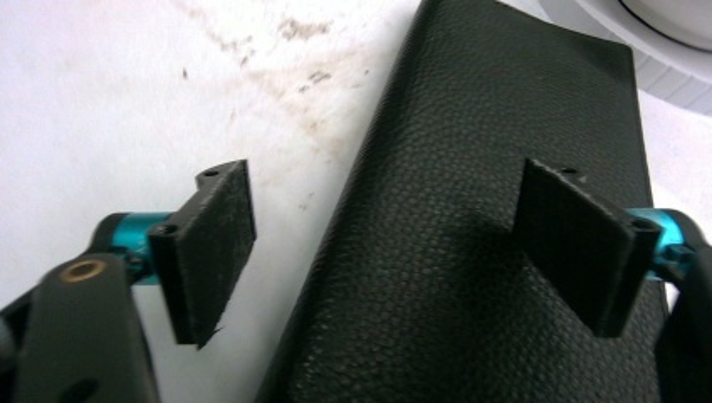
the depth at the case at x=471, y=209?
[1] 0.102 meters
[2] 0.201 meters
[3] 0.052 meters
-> [1]
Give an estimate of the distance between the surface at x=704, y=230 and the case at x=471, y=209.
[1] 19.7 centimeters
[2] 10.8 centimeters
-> [2]
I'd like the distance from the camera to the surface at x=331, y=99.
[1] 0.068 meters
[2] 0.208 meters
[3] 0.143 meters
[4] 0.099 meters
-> [3]
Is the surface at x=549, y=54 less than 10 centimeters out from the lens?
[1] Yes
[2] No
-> [2]
